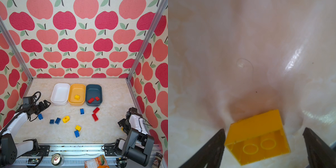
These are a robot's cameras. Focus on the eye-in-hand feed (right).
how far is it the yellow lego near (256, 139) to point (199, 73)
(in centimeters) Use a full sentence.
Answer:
Taking depth into account, the yellow lego near (256, 139) and point (199, 73) are 6.9 cm apart.
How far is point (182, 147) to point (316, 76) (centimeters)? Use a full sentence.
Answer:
The actual distance between point (182, 147) and point (316, 76) is close to 15.9 cm.
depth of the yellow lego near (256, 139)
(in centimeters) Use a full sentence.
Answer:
The z-distance from the camera to the yellow lego near (256, 139) is 8.1 cm.
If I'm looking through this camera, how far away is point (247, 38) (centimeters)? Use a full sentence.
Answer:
Along the camera's viewing axis, point (247, 38) is 6.7 cm out.
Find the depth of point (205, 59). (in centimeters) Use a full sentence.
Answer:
In this image, the depth of point (205, 59) is roughly 7.6 cm.
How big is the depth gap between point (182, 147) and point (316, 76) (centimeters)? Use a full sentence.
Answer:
Seen from the camera, point (182, 147) lies further off than point (316, 76) by about 4.8 cm.
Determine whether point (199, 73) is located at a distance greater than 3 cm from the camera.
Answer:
yes
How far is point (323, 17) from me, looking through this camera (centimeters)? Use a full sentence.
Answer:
Point (323, 17) lies at roughly 5.6 cm from the camera.
